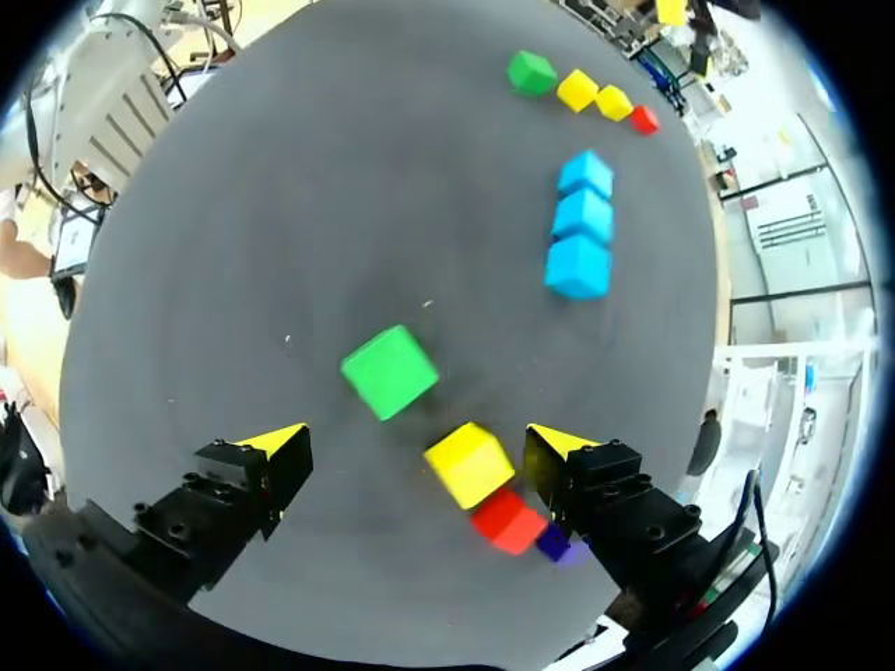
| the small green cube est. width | 3cm |
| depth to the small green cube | 12cm |
